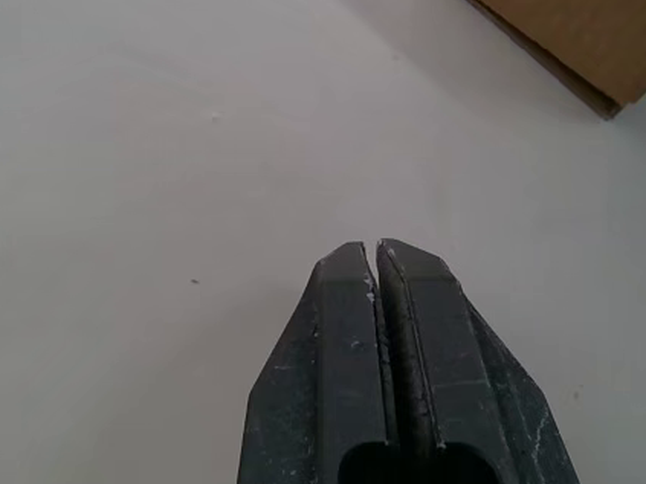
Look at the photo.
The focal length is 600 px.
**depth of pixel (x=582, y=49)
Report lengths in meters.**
0.161

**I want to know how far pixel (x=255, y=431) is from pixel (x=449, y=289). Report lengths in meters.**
0.029

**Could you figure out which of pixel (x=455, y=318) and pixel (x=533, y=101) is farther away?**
pixel (x=533, y=101)

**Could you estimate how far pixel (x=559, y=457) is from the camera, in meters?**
0.062

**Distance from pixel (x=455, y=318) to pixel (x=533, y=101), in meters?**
0.112

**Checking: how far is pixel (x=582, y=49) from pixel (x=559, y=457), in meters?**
0.132

